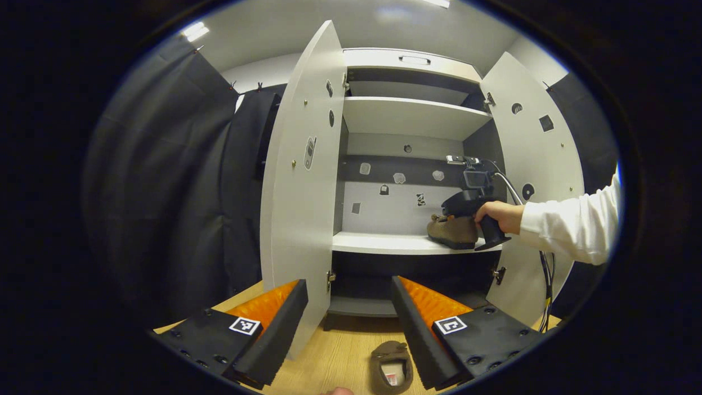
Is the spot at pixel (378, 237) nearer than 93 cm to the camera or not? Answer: Yes.
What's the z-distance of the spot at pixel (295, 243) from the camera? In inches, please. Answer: 8.4 in.
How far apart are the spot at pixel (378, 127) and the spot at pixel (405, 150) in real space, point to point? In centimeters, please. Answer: 15.3 cm.
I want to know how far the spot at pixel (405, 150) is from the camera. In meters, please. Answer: 0.693 m.
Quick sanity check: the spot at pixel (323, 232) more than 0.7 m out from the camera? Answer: No.
